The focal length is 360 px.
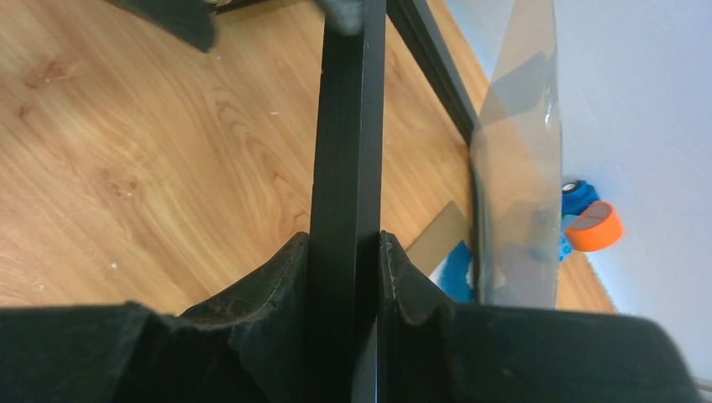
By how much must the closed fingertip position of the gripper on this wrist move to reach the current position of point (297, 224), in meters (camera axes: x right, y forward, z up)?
(-0.043, 0.174, -0.005)

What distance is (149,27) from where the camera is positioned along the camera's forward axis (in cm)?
28.3

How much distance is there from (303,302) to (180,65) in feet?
0.84

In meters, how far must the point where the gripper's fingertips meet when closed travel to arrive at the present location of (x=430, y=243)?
0.26

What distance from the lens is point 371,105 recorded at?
146 millimetres

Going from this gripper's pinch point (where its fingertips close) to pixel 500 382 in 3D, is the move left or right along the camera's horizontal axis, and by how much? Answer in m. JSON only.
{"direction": "right", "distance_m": 0.018}

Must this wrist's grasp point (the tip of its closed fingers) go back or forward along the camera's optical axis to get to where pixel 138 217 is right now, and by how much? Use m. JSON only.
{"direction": "forward", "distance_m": 0.112}

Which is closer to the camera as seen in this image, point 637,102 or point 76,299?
point 76,299

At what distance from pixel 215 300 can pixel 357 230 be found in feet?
0.19

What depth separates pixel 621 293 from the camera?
0.58 m

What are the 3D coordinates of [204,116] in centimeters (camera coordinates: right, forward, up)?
(-12.2, 29.5, 6.8)

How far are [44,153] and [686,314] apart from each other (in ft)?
2.57

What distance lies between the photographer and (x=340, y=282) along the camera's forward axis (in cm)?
12.4

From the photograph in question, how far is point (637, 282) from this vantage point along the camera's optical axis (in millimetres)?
547

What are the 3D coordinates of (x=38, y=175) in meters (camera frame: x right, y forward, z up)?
(-0.208, 0.236, 0.016)

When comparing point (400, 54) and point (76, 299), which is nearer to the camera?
point (76, 299)

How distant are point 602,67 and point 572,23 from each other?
2.40 inches

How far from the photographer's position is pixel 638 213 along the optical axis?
1.575ft

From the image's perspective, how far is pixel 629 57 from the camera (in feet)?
1.25

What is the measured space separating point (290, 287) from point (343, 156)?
0.195 feet

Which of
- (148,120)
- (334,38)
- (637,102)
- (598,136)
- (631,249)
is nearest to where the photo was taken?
(334,38)

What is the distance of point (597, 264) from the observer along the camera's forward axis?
22.54 inches

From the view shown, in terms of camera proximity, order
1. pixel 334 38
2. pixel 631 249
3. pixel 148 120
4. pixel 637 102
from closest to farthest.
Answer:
pixel 334 38
pixel 148 120
pixel 637 102
pixel 631 249

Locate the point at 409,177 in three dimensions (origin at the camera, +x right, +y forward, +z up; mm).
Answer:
(62, 395, 24)

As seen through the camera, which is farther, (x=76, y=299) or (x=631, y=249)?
(x=631, y=249)

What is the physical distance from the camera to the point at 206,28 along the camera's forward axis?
0.17 metres

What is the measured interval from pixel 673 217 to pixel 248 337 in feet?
1.90
